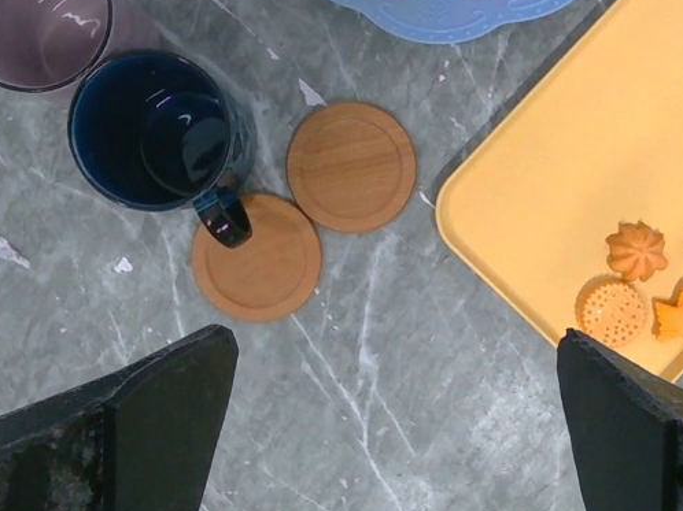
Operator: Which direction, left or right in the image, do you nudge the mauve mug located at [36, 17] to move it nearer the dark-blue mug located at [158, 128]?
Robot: Right
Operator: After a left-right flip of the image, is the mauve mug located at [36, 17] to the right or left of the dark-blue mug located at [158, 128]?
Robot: Right
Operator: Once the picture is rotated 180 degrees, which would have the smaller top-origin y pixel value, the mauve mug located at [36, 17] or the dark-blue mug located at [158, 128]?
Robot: The dark-blue mug
